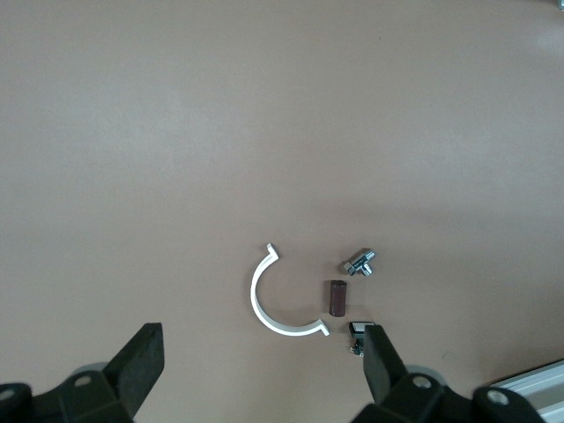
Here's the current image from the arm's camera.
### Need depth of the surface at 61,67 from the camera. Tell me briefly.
That's 22.0 inches.

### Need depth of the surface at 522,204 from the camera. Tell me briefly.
That's 24.8 inches.

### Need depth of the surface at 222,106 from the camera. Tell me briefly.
That's 22.9 inches.

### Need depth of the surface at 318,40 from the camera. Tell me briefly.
That's 22.5 inches.

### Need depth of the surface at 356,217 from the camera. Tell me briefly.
That's 24.4 inches.

